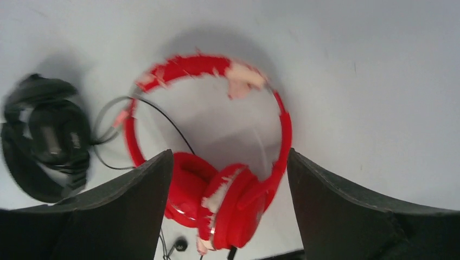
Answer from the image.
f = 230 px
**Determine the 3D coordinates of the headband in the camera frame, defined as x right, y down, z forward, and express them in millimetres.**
(-35, -66, 237)

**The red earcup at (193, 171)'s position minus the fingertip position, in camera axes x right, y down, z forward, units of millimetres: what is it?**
(-40, 29, 105)

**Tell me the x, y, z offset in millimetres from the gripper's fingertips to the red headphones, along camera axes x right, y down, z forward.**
(-10, 49, 68)

